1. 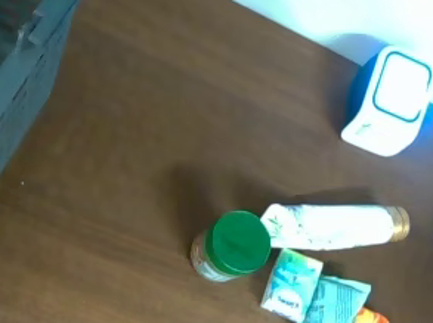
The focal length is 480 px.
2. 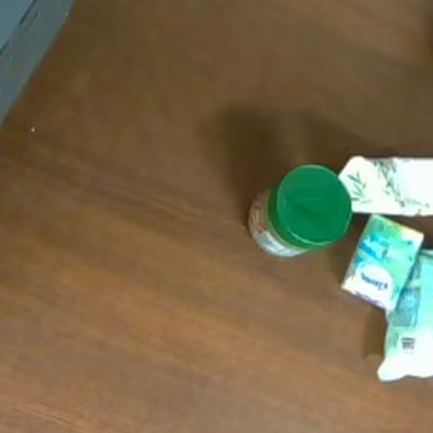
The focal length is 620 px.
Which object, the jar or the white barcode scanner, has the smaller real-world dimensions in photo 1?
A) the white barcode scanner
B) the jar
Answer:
B)
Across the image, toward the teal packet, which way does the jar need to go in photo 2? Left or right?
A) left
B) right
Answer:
B)
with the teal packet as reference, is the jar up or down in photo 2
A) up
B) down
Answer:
A)
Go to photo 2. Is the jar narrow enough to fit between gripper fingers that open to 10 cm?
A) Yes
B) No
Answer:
A)
